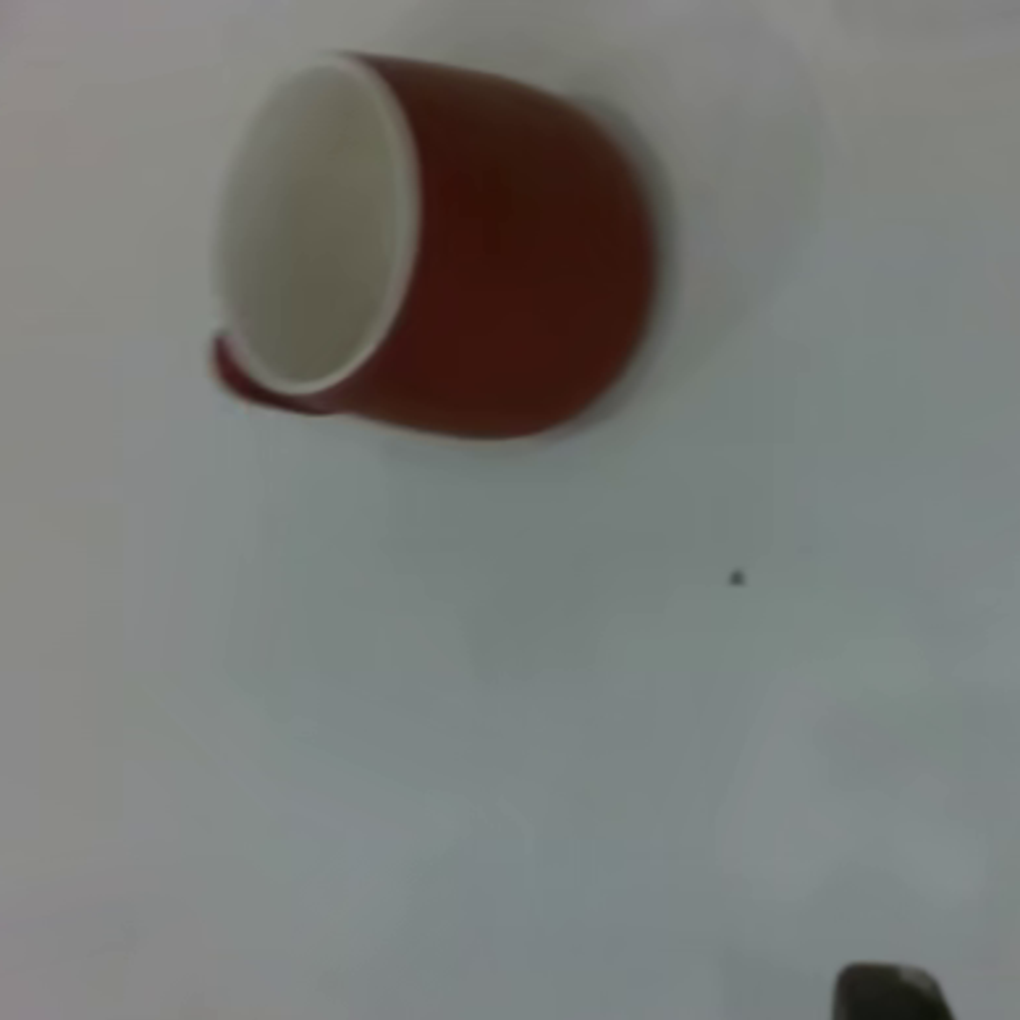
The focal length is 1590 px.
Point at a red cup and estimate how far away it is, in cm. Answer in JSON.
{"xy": [436, 237], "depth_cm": 36.1}
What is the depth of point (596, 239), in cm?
39.9
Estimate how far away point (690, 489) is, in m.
0.417
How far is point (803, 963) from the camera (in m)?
0.397
